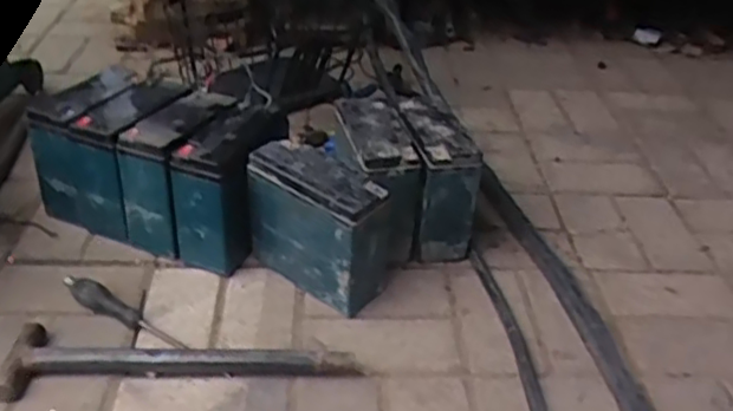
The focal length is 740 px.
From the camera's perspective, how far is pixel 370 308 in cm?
91.3

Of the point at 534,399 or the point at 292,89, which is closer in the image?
the point at 534,399

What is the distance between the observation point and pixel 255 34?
4.855ft

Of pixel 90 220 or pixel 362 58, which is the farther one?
pixel 362 58

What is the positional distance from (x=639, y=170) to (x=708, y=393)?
43.4 centimetres

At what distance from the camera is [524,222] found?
3.366ft

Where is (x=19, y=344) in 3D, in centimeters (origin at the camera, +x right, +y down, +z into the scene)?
(-38.0, 15.2, 81.2)

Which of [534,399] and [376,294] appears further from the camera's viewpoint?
[376,294]

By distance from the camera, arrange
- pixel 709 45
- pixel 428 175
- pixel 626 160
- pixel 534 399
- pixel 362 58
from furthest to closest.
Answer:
pixel 709 45 > pixel 362 58 > pixel 626 160 > pixel 428 175 > pixel 534 399

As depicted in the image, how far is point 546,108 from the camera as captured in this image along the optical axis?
130.1 centimetres

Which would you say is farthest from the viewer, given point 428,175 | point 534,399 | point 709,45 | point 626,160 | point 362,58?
point 709,45

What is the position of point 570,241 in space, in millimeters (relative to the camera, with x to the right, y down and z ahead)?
(289, 51, 1048)

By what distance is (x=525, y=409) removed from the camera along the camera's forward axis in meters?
0.796

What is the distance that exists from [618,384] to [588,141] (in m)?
0.529

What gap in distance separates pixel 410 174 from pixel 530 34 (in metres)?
0.752

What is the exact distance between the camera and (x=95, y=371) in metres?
0.791

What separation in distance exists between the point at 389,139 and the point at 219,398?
1.197ft

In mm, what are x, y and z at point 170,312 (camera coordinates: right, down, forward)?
(-237, 130, 899)

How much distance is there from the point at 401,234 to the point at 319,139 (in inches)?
12.33

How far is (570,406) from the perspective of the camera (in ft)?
2.676

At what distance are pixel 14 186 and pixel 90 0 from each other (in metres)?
0.701

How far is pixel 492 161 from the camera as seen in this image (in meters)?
1.185

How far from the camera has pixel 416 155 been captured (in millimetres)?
906
